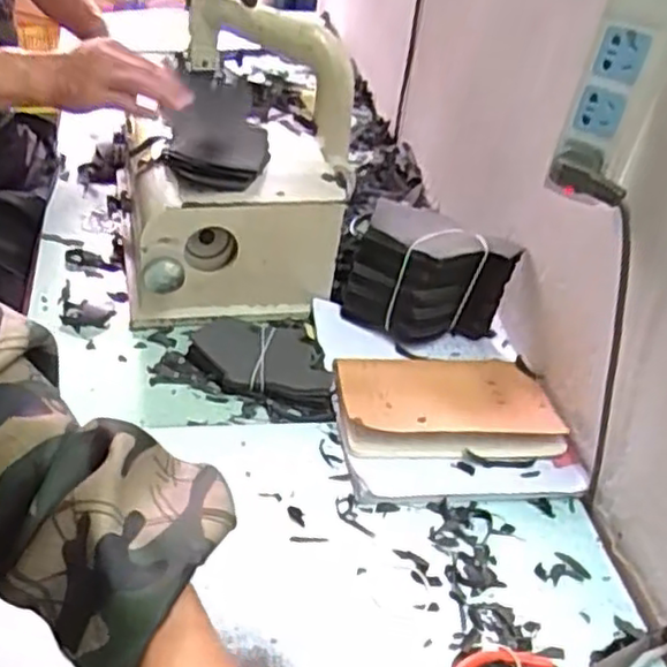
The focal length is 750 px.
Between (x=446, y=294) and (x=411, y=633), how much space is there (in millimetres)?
379

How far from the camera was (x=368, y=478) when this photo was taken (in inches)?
27.41

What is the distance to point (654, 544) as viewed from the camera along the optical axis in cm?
64.6

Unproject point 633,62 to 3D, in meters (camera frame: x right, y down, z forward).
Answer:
(0.208, -0.189, 0.634)

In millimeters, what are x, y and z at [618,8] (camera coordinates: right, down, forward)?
(193, -224, 627)

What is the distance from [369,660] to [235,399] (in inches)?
12.08

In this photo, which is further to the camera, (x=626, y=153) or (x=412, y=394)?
(x=412, y=394)

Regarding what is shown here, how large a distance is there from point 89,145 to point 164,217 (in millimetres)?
392

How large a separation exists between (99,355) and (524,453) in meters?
0.444

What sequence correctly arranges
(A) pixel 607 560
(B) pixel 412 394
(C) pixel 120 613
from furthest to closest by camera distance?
(B) pixel 412 394, (A) pixel 607 560, (C) pixel 120 613

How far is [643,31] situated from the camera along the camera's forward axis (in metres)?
0.619

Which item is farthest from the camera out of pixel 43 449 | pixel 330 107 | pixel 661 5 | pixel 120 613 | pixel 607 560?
pixel 330 107

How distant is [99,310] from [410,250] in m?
0.356

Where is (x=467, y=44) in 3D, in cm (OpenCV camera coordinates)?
(16.3, -37.4, 112.5)

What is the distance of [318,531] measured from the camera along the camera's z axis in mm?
652

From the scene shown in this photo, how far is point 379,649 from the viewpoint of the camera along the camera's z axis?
0.568 meters

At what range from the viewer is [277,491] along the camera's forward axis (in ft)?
2.215

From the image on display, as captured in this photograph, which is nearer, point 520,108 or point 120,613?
point 120,613

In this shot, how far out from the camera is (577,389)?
2.476ft

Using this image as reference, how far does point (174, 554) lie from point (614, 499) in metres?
0.518

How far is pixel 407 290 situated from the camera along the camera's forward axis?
833 mm

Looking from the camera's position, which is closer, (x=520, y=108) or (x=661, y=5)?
(x=661, y=5)

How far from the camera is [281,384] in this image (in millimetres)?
776
